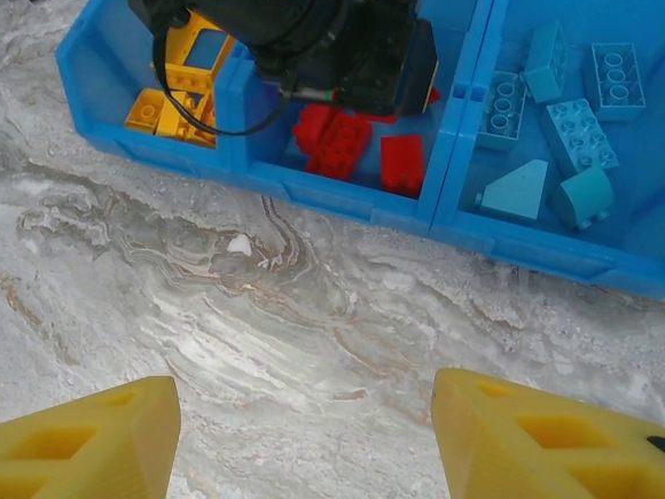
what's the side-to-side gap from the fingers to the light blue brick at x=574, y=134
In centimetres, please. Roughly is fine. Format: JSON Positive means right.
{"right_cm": 21}
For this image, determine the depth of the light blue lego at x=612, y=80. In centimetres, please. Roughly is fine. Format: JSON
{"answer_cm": 36}
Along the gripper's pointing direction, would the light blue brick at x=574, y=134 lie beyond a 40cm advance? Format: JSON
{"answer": false}
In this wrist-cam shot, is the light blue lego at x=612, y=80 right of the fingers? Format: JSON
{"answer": true}
